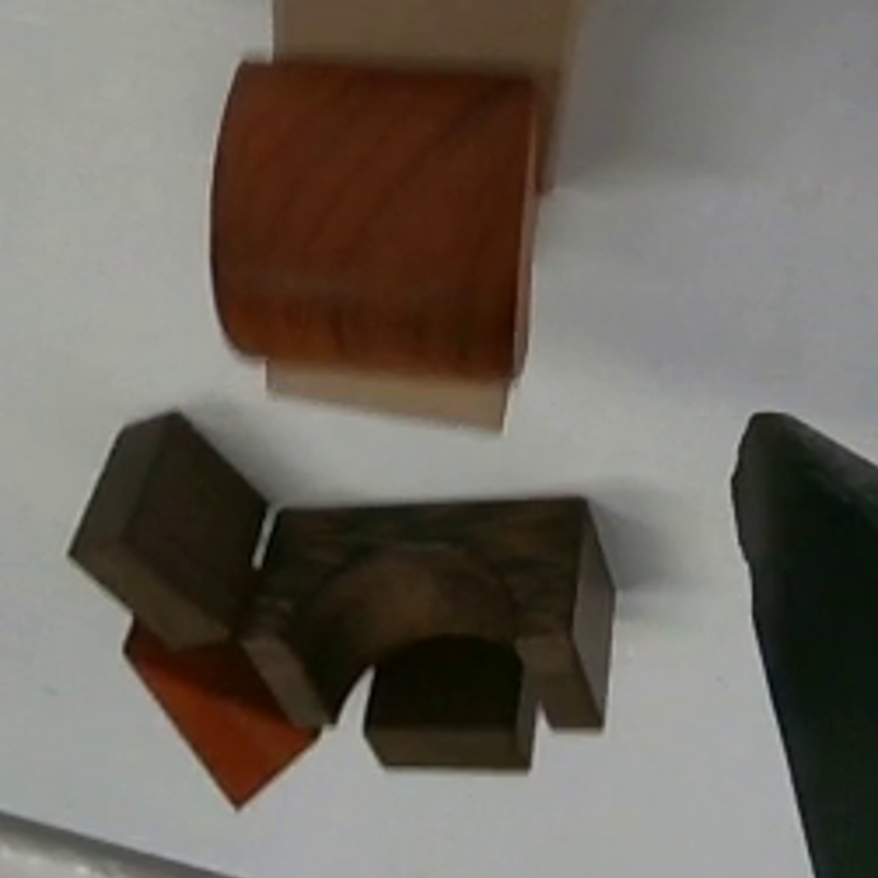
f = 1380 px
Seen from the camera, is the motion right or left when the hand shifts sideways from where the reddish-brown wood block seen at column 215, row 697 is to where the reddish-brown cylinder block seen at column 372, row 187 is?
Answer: Right
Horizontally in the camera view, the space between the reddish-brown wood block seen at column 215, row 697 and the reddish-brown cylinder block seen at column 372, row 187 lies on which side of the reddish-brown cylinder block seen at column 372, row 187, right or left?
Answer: Left
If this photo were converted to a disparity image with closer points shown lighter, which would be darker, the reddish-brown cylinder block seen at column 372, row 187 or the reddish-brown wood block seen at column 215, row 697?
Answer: The reddish-brown wood block
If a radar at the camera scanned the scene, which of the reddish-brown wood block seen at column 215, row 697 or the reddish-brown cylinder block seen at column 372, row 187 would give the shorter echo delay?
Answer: The reddish-brown cylinder block
